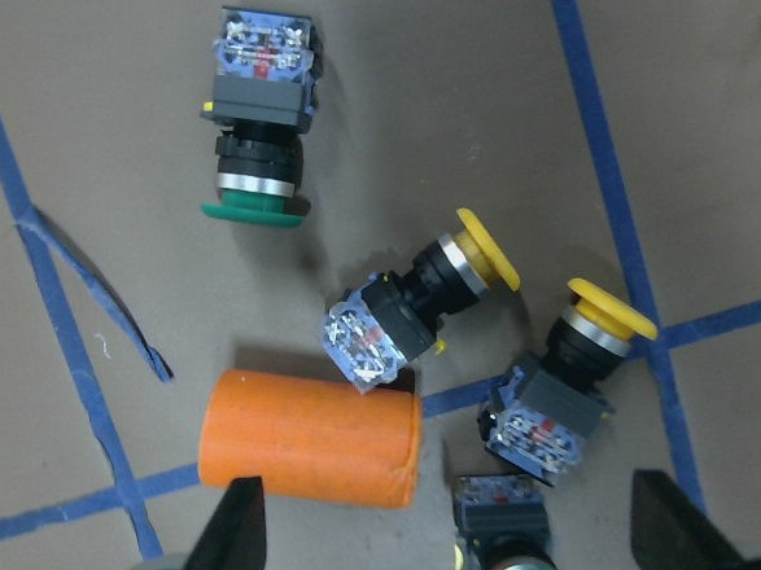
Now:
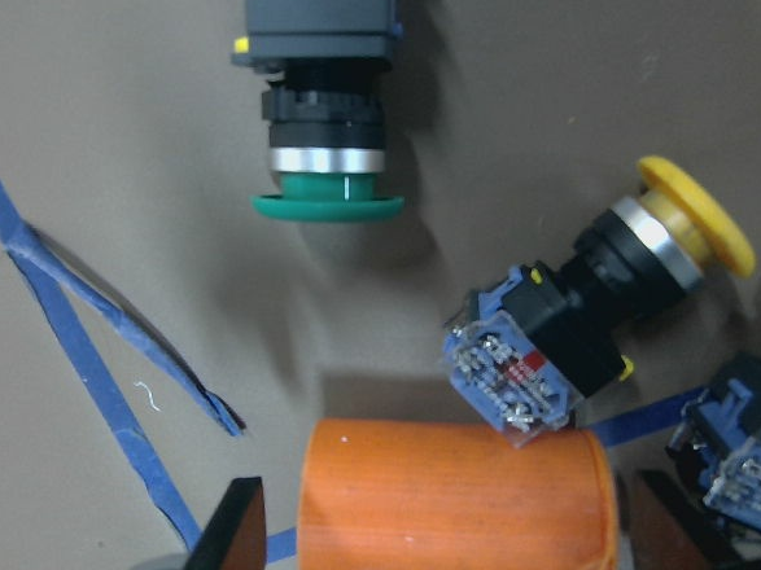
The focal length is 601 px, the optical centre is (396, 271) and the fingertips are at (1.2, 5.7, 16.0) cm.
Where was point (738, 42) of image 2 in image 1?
[528, 145]
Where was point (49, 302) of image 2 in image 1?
[40, 266]
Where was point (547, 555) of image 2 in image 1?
[370, 462]
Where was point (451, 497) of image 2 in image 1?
[310, 419]
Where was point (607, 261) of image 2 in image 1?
[427, 270]
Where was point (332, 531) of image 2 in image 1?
[225, 438]
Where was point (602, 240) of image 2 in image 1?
[427, 258]
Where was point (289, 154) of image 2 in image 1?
[230, 177]
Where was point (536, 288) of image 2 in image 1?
[383, 285]
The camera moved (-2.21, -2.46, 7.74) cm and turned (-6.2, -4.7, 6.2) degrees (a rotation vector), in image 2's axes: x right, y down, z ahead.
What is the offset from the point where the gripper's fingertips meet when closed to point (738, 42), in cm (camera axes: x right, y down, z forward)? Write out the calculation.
Same point in image 1: (528, 145)
Lens distortion: small
Corrected for the turn = (528, 145) rotated by (6.2, 4.7, -6.2) degrees = (567, 55)
Shift in x = 567 - 738 = -171 px
Pixels from centre = 567 - 396 = 171 px
Depth = (focal length × move right - pixels from centre × move ahead) / shift = (601 × (-2.21) - 171 × 7.74) / (-171) = (-1328.21 - 1323.54) / (-171) = -2651.75 / (-171) = 15.5 cm
Right of the camera = (x - centre x) × depth / focal length = (738 - 396) × 15.5 / 601 = 8.8 cm
Down from the camera = (y - centre y) × depth / focal length = (42 - 271) × 15.5 / 601 = -5.9 cm
From the fingertips = (right, down, depth) - fingertips = (8.8, -5.9, 15.5) - (1.2, 5.7, 16.0) = (7.6, -11.6, -0.5) cm
Between the fingers? no
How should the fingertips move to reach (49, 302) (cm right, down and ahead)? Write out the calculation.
Same point in image 1: (40, 266)
Lens distortion: small
Corrected for the turn = (40, 266) rotated by (6.2, 4.7, -6.2) degrees = (101, 237)
Shift in y = 237 - 302 = -65 px
Pixels from centre = 237 - 271 = -34 px
Depth = (focal length × move down - pixels from centre × move ahead) / shift = (601 × (-2.46) - (-34) × 7.74) / (-65) = (-1478.46 - (-263.16)) / (-65) = -1215.3 / (-65) = 18.7 cm
Right of the camera = (x - centre x) × depth / focal length = (49 - 396) × 18.7 / 601 = -10.8 cm
Down from the camera = (y - centre y) × depth / focal length = (302 - 271) × 18.7 / 601 = 1.0 cm
From the fingertips = (right, down, depth) - fingertips = (-10.8, 1.0, 18.7) - (1.2, 5.7, 16.0) = (-12.0, -4.7, 2.7) cm
Between the fingers? no
